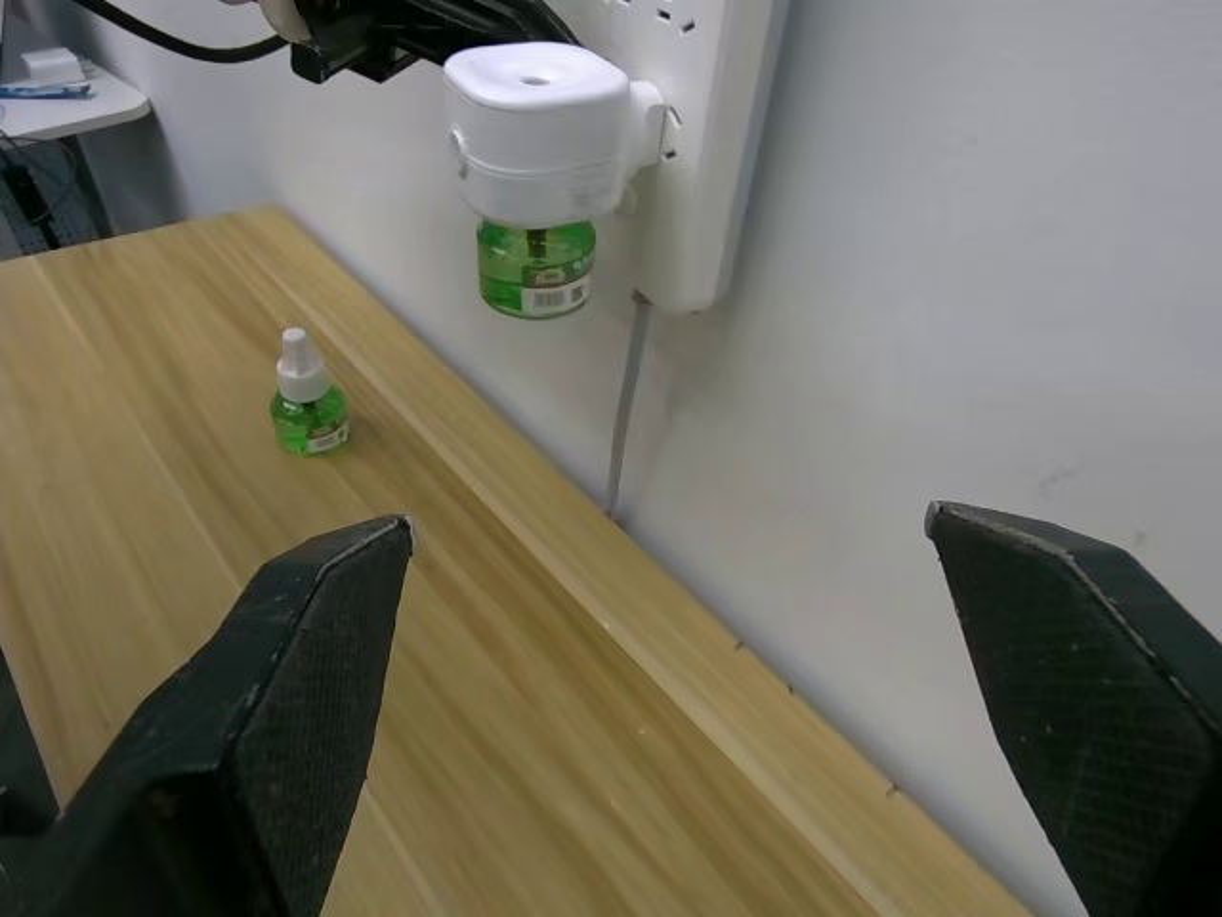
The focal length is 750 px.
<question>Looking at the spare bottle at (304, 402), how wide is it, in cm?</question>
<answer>3.8cm wide.</answer>
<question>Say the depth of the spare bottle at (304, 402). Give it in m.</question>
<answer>Maybe 0.452m.</answer>
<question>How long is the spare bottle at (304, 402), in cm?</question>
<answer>Around 8.3cm, longest side.</answer>
